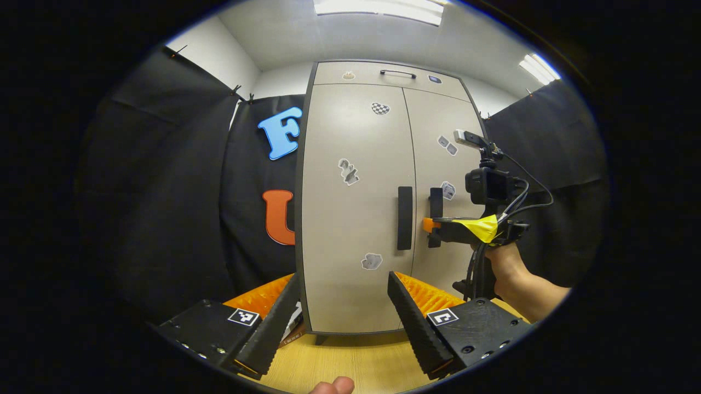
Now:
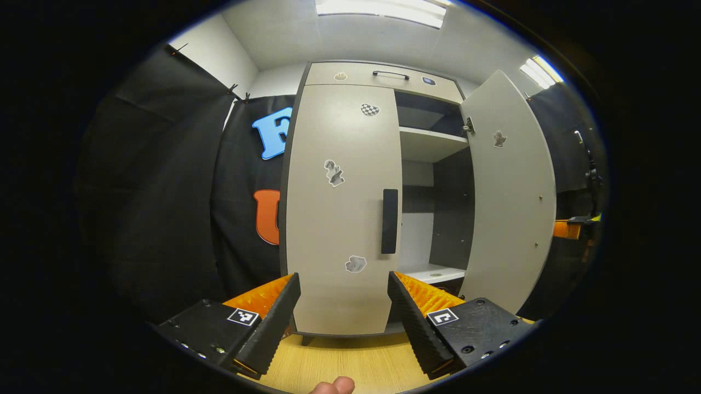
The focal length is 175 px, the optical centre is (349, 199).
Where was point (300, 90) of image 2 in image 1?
[309, 90]
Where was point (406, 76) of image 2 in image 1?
[413, 75]
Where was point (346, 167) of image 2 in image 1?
[360, 166]
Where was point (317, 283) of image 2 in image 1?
[331, 282]
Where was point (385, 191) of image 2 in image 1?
[400, 189]
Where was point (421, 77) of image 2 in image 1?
[427, 75]
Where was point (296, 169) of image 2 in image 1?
[310, 168]
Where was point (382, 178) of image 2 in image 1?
[396, 175]
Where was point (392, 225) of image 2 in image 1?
[407, 222]
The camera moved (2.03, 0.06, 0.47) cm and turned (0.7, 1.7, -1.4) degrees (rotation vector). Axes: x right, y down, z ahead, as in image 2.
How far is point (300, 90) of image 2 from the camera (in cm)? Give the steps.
In image 1: (309, 90)
Lens distortion: too large to triangulate
Estimated depth ≈ 35.9 cm
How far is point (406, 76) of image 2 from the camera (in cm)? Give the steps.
In image 1: (413, 75)
Lens distortion: too large to triangulate
Estimated depth ≈ 37.7 cm
